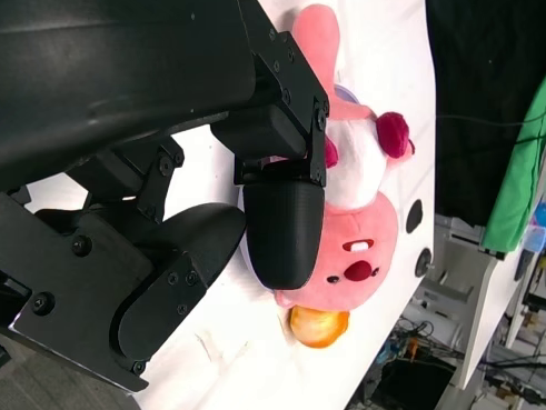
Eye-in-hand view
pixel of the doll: 351,217
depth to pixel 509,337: 297.4 cm
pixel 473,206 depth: 103.6 cm
